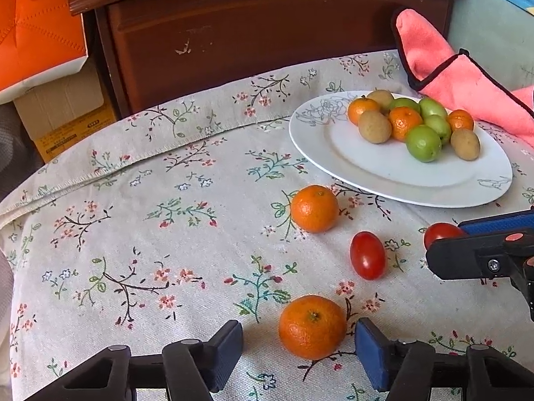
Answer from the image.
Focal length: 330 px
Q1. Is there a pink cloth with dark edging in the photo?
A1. Yes, there is.

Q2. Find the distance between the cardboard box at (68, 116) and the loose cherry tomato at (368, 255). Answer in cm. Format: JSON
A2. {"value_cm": 41.5}

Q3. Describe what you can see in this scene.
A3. A white plate of small orange, green and brownish fruits sits on a floral cloth, with more orange fruits and small red ones lying loose nearby. Gripper jaws reach in from the bottom and the right side. A dark reddish-brown piece of furniture, some boxes and a pink cloth are in the background.

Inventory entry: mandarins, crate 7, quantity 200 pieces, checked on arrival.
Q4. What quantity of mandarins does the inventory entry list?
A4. The entry lists 200 pieces.

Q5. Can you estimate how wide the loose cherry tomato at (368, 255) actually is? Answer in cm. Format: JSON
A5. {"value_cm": 2.1}

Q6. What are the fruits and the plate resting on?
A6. A cloth with a floral pattern.

